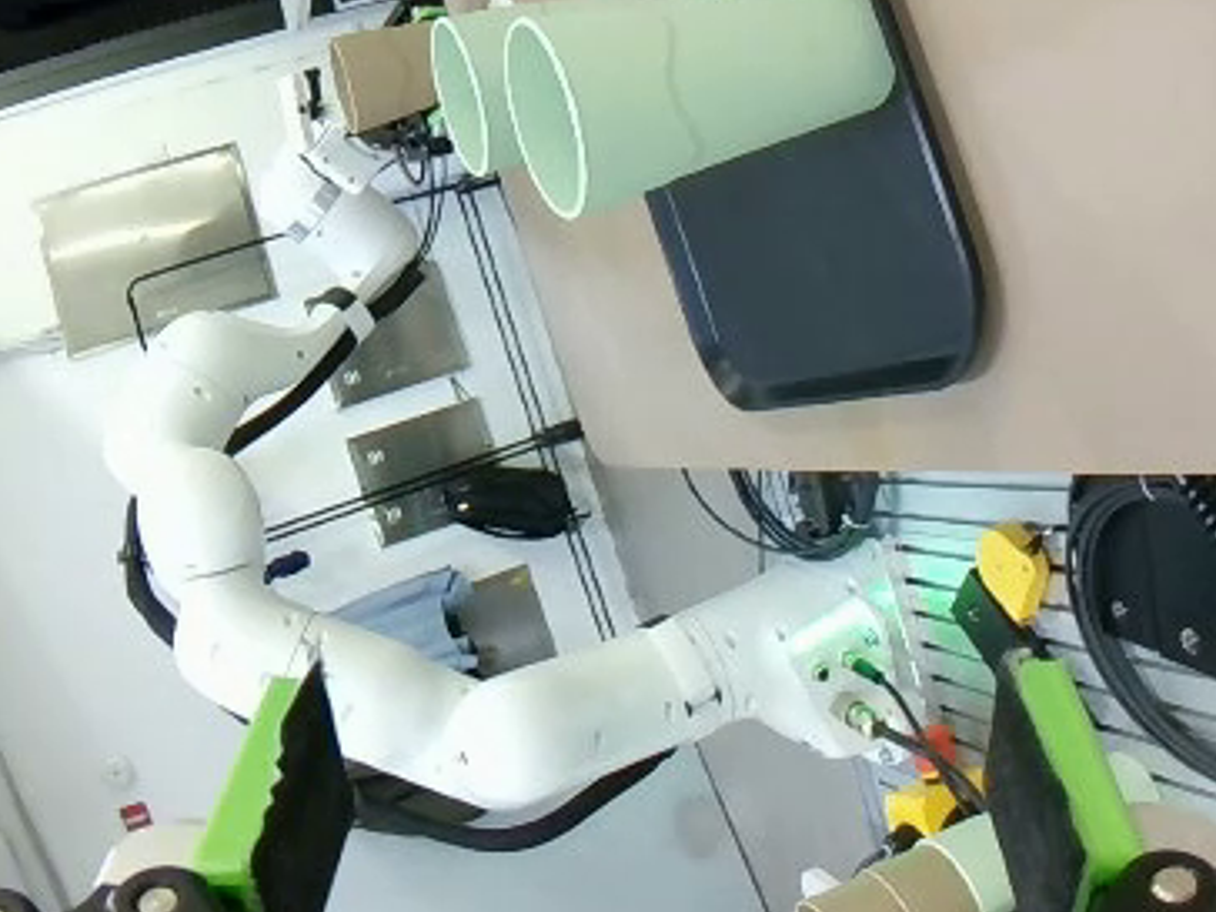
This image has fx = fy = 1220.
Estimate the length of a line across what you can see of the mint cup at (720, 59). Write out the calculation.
True size ≈ 16.9 cm
Edge pixels: (516, 128), (874, 8)
Apparent size = √((874 − 516)² + (128 − 8)²) = 378 px
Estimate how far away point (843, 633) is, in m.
1.006
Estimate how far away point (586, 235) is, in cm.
101.4
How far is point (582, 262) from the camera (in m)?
1.054
